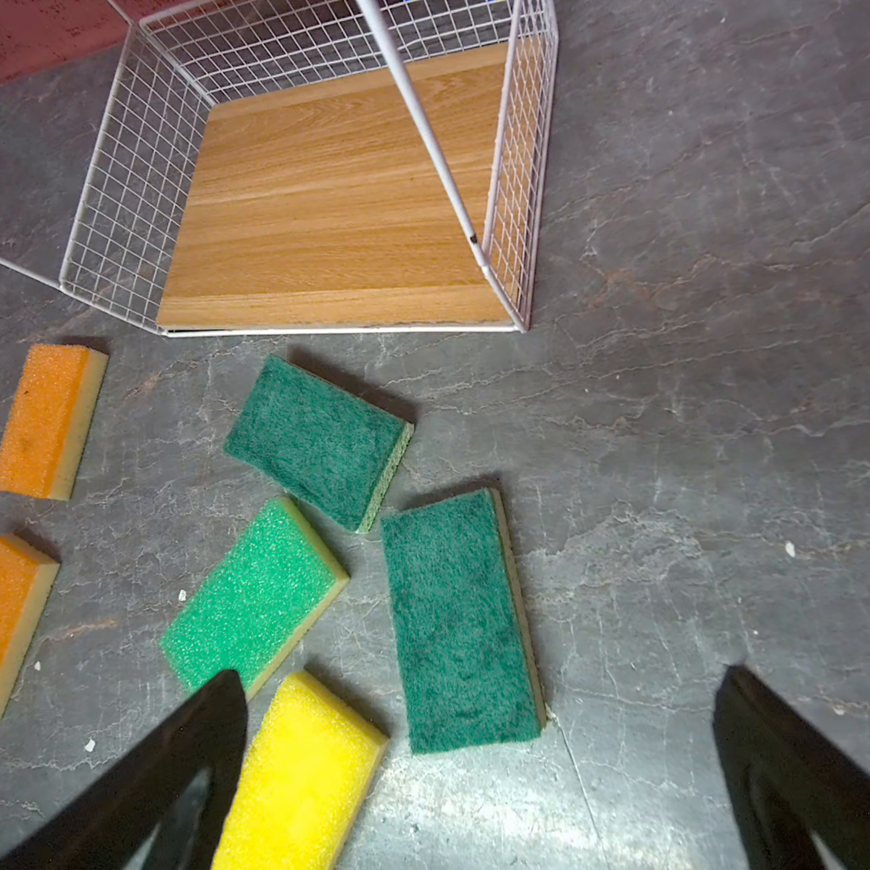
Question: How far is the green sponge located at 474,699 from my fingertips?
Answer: about 6.7in

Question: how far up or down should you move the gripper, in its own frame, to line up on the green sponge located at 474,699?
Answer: 5.4in down

